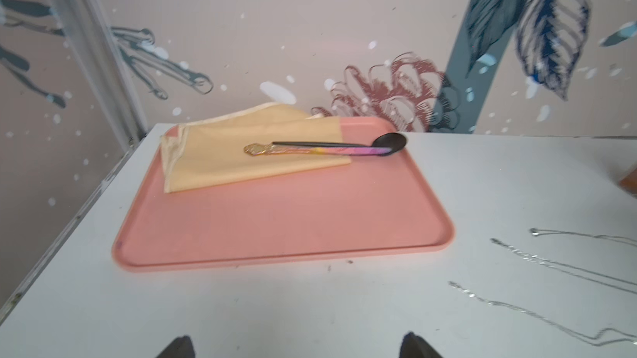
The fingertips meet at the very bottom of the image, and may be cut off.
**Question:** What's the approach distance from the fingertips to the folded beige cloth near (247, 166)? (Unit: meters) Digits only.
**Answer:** 0.289

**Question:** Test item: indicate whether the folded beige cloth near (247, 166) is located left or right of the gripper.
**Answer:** left

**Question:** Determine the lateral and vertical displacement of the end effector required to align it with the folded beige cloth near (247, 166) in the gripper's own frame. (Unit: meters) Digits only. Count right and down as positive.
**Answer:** -0.068, 0.038

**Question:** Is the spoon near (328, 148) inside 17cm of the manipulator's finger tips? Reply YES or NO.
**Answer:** NO

